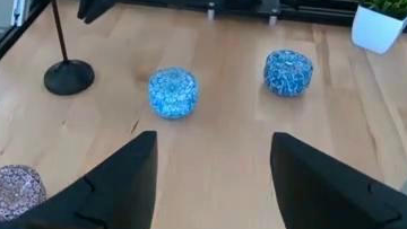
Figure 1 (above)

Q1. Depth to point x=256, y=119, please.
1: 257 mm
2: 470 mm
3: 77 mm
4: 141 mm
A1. 2

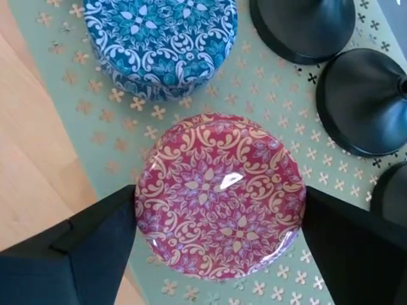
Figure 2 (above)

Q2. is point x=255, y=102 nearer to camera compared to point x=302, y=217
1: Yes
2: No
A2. 2

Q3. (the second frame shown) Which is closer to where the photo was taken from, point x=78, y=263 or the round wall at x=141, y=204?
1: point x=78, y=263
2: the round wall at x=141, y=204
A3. 1

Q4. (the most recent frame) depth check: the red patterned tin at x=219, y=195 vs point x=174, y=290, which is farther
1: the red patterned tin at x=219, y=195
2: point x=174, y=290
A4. 2

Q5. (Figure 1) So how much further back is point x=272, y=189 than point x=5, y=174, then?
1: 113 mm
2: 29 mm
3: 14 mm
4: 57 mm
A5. 4

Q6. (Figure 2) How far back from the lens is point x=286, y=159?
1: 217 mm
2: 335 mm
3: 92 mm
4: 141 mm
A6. 3

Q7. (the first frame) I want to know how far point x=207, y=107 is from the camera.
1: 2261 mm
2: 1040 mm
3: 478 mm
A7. 3

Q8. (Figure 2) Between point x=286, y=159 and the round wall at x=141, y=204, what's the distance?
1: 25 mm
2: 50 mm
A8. 2

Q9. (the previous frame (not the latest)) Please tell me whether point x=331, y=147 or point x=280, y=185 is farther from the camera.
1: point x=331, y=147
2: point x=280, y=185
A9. 1

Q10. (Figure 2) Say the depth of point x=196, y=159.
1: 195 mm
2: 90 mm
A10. 2

